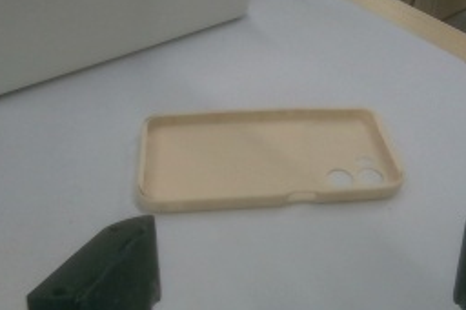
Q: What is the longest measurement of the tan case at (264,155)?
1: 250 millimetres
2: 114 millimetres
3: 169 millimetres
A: 3
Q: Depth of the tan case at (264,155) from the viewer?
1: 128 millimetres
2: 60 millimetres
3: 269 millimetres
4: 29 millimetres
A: 3
